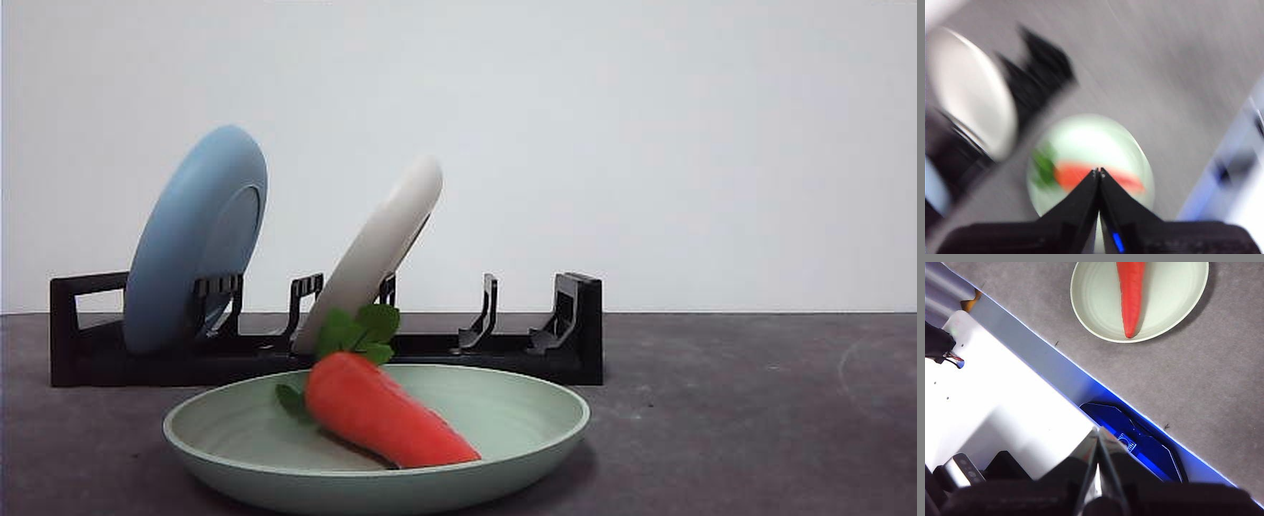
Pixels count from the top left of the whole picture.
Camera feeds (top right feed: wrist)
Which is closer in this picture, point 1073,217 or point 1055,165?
point 1073,217

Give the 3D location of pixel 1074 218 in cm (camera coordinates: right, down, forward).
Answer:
(-0.8, 3.0, 8.0)

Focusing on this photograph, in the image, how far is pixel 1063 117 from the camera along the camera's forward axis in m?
0.482

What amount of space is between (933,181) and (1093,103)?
29.5 cm

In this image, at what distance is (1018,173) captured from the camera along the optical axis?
1.433 ft

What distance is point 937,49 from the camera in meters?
0.393

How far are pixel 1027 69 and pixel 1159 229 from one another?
1.690 ft

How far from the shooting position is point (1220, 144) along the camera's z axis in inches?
16.63

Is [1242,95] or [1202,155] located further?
[1242,95]

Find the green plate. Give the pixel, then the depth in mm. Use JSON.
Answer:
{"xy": [1089, 158], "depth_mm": 433}

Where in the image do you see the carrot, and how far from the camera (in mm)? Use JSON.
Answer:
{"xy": [1074, 175], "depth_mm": 377}

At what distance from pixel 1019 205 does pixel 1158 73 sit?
371 millimetres

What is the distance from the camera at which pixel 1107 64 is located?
0.529 metres

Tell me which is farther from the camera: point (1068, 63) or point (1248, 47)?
point (1248, 47)

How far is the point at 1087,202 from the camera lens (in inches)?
3.62

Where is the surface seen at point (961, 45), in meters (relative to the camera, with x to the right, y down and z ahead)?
(-0.211, -0.127, 0.372)

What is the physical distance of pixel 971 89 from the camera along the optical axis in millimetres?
430

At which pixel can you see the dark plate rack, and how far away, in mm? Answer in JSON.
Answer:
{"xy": [1039, 73], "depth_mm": 509}

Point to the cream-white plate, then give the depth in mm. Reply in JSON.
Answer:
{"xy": [970, 92], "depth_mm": 436}

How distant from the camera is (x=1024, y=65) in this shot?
526 millimetres

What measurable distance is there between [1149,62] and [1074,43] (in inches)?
7.19
